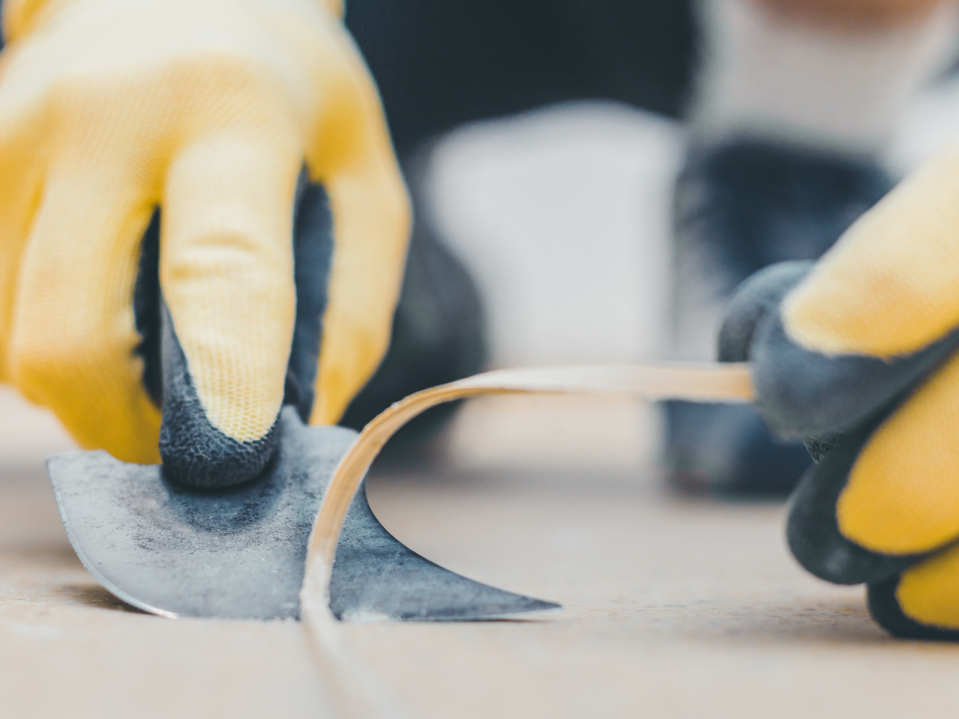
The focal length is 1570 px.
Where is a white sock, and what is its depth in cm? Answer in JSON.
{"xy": [808, 71], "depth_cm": 61.7}
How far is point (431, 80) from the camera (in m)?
0.678
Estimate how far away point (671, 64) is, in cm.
66.3
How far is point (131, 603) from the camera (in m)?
0.282
